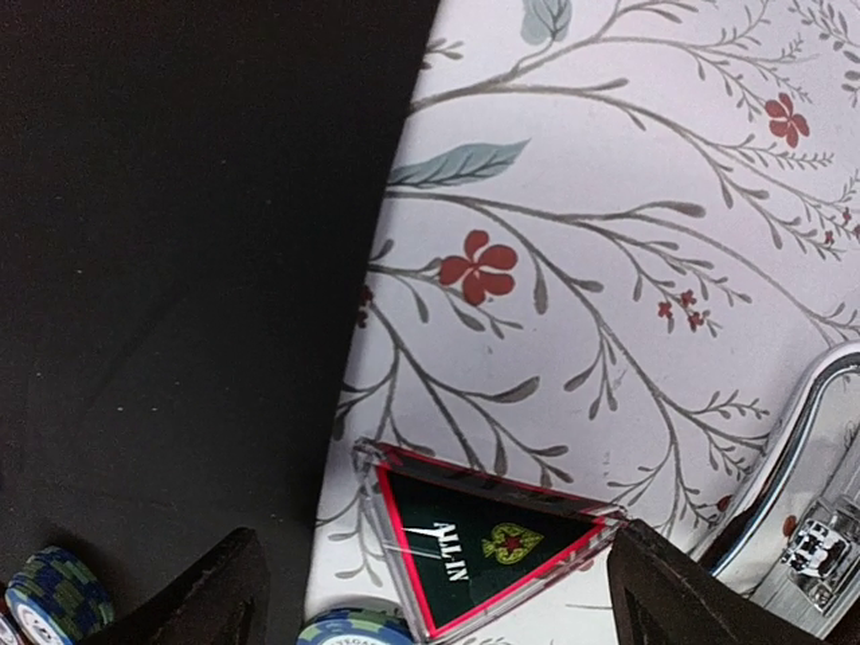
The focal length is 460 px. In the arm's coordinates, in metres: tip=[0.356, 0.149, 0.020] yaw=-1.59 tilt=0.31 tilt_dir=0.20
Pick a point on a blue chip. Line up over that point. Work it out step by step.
Blue chip: pixel (352, 629)
Going straight down, the gripper lands at: (440, 535)
Offset right in the image ≈ -0.024 m
Offset up in the image ≈ -0.034 m
Image right, in the arm's axes = (cos(yaw), sin(yaw)) = (cos(-1.59), sin(-1.59)) = (-0.019, -1.000)
Image up, in the arm's axes = (-sin(yaw), cos(yaw)) = (1.000, -0.019)
Move = offset right * image right + offset up * image up = -0.024 * (-0.019, -1.000) + (-0.034) * (1.000, -0.019) = (-0.034, 0.025) m
Goal = tip + move = (0.356, 0.149) + (-0.034, 0.025) = (0.322, 0.174) m
Length of the move = sqrt((-0.034)^2 + 0.025^2) = 0.042 m
Lined up before the move (within 0.02 m)? 0.042 >= 0.02, so no
